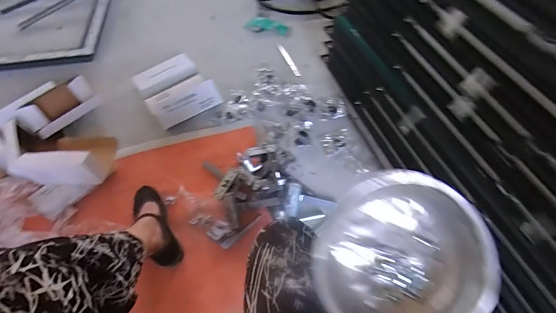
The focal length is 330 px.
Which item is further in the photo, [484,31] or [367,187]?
[484,31]

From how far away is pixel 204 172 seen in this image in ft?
3.42

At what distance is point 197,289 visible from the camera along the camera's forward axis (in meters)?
0.83

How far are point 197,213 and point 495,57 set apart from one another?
0.79 m

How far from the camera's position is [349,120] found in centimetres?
111.3

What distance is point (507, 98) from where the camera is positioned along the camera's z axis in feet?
1.97

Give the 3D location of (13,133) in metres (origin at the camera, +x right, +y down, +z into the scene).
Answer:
(-0.821, -0.072, 1.017)

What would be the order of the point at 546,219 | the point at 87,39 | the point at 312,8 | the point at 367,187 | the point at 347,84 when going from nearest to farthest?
the point at 367,187, the point at 546,219, the point at 347,84, the point at 87,39, the point at 312,8

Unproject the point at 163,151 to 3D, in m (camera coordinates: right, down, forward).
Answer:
(-0.370, -0.016, 1.060)

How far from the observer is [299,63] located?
1329 millimetres

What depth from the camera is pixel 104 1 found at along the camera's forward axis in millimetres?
1532

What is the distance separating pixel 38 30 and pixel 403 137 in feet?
5.13

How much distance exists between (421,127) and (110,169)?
0.89 meters

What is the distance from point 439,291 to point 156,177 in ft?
2.79

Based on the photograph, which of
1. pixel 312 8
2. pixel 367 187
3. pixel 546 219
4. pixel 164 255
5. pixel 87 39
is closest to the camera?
pixel 367 187

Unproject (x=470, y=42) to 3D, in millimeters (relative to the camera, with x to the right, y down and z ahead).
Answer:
(375, -223, 639)

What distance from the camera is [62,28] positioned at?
1.43 meters

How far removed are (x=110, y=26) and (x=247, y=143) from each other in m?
0.87

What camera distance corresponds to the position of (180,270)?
850 millimetres

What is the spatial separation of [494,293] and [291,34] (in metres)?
1.29

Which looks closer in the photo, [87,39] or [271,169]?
[271,169]

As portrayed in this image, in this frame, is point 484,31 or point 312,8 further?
point 312,8

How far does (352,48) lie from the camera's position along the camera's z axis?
3.408 feet
